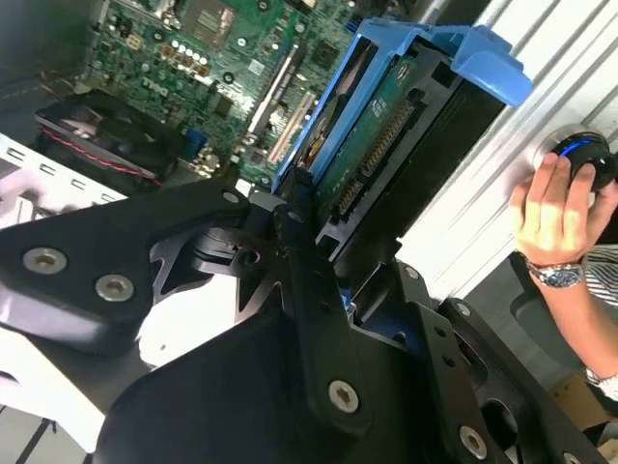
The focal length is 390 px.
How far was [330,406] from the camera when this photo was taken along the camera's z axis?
2.37 inches

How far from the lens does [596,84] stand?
0.399m

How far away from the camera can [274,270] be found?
97 millimetres

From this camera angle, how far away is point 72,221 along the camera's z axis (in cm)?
7.5

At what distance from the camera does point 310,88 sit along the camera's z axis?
38.7cm

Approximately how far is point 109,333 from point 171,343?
601 mm

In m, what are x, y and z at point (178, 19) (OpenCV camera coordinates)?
(-0.121, -0.198, 0.357)

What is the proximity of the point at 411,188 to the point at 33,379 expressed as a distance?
0.331 feet

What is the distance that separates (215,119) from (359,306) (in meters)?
0.334

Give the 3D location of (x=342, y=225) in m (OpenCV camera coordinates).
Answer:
(0.011, -0.001, 0.123)

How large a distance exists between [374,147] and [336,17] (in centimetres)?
29.5

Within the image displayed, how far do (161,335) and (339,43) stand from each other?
493mm

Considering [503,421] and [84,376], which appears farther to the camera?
[503,421]

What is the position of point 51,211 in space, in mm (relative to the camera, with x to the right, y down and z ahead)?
(-322, -24, 479)

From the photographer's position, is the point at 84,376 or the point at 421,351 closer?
the point at 84,376

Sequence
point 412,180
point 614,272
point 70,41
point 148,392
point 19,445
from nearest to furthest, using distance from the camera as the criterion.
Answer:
point 148,392, point 412,180, point 70,41, point 614,272, point 19,445

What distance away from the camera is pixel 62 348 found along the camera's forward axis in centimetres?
6.3

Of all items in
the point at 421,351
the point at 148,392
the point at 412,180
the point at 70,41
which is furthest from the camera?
the point at 70,41

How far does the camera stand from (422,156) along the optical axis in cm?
11.1

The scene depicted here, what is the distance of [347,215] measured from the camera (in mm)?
123

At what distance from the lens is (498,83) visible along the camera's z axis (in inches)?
3.78

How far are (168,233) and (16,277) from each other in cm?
3.1

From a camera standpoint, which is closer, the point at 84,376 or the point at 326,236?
the point at 84,376
